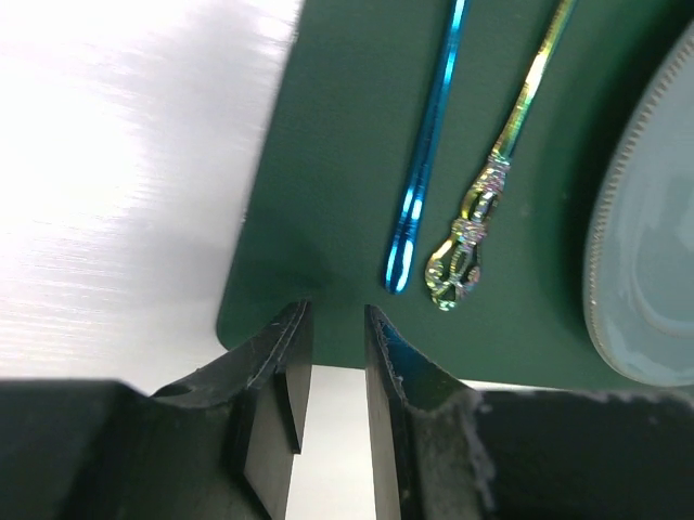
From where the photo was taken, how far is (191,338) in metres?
0.158

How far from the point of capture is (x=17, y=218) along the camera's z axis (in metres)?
0.124

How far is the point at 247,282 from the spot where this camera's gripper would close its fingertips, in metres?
0.035

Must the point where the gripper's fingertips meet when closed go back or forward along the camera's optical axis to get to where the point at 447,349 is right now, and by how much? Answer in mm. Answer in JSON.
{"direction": "forward", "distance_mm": 49}

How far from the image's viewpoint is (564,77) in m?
0.154

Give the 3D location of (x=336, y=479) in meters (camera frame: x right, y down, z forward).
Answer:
(-0.008, 0.112, 0.219)

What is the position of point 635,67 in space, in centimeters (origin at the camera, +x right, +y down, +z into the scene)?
(10.8, -7.5, 16.0)

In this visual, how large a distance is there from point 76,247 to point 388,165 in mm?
106

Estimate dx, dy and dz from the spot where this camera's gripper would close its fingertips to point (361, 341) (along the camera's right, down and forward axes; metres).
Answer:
(0.009, 0.017, 0.033)

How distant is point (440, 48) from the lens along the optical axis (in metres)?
0.137

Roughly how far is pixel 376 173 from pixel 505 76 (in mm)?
56

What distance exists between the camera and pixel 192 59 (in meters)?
0.119

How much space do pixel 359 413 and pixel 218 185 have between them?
0.125 m

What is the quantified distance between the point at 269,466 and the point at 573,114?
0.162 meters

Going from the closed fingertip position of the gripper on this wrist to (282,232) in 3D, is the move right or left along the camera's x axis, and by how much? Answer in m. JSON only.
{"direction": "left", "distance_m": 0.020}

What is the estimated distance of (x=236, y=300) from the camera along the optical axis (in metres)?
0.157

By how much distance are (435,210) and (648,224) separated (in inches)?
4.11

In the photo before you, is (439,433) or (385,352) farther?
(385,352)

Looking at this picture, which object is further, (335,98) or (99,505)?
(335,98)

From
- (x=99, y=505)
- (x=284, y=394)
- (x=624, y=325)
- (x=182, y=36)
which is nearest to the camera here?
(x=99, y=505)

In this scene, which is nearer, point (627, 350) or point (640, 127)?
point (640, 127)

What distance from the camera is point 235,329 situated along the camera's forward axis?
0.162 m

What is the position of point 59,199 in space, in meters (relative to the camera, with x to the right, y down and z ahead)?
(-0.087, -0.019, 0.125)

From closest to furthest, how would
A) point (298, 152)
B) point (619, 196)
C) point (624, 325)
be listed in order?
1. point (298, 152)
2. point (619, 196)
3. point (624, 325)

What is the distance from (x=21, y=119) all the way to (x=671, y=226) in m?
0.255

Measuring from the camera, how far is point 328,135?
139mm

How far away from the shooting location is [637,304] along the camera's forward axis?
20.5 cm
